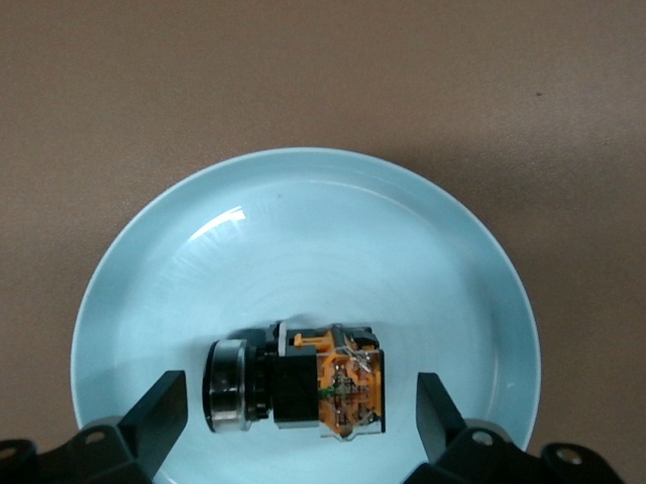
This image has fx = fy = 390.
The side offset from the fingertips to the orange switch at pixel (x=303, y=387) works out to 2 mm right.
Lining the jaws up with the light blue plate at pixel (x=303, y=172) requires a translation of 1 mm right and 91 mm up.
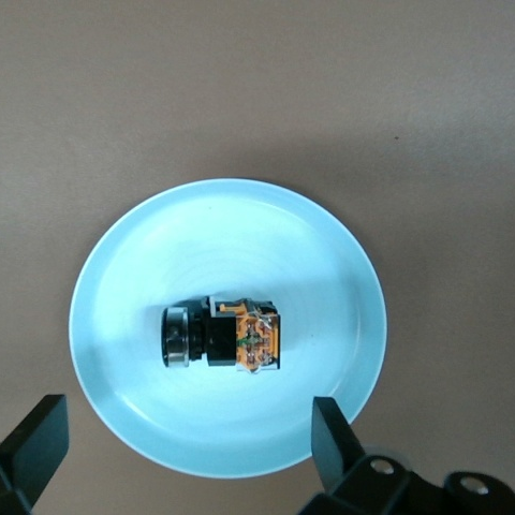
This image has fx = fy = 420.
The side offset from the fingertips to the orange switch works out to 14 mm right.
Lining the jaws up with the light blue plate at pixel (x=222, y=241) requires a translation of 14 mm right and 67 mm up.
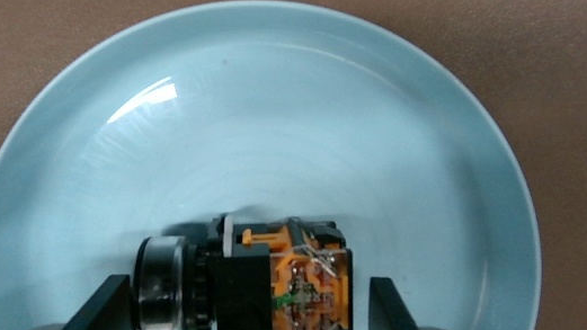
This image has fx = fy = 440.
The side offset from the fingertips to the orange switch at pixel (x=251, y=296) works out to 3 mm right.
Lining the jaws up with the light blue plate at pixel (x=251, y=89) requires a translation of 2 mm right and 80 mm up.
